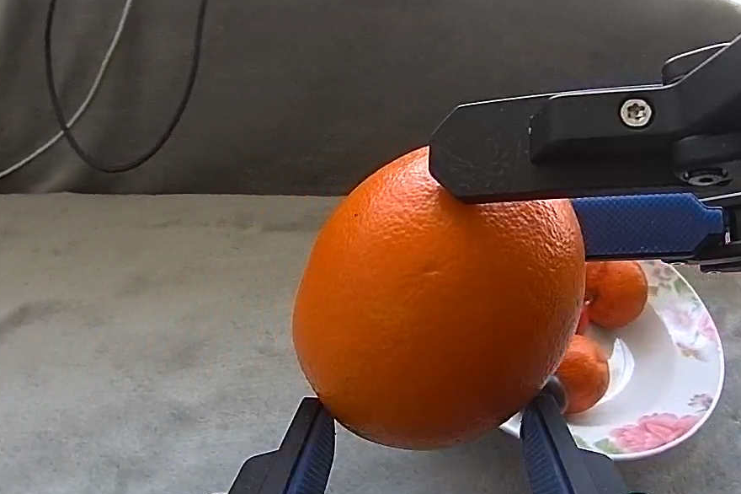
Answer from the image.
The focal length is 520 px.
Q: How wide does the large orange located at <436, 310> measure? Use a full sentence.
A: The estimated width of the large orange located at <436, 310> is 6 centimeters.
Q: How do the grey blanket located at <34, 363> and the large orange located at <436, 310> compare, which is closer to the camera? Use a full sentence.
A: Out of the grey blanket located at <34, 363> and the large orange located at <436, 310>, closest to the camera is the large orange.
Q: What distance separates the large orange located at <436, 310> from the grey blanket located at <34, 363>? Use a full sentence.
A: The actual distance between the large orange located at <436, 310> and the grey blanket located at <34, 363> is close to 21 centimeters.
